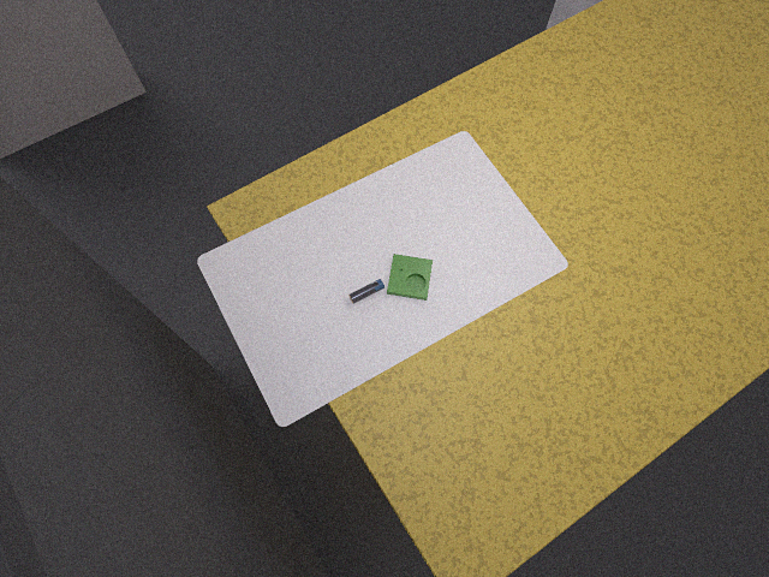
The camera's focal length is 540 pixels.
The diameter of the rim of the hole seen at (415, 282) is 0.04 meters.
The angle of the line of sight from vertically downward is 22 degrees.
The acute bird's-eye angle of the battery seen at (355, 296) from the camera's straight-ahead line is 58 degrees.
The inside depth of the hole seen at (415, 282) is 0.01 meters.
